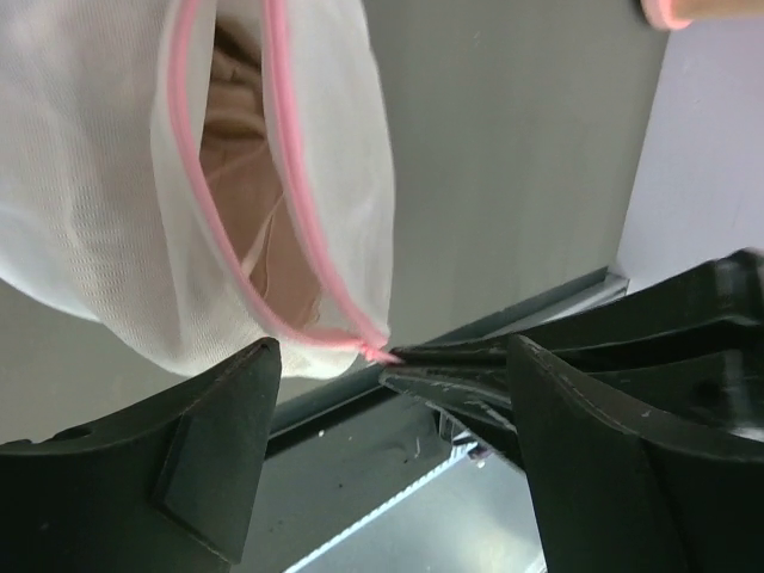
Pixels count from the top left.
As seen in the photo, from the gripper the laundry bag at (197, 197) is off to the left.
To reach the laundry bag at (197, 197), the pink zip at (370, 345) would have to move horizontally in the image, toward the left.
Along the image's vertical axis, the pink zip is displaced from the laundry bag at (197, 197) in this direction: down.
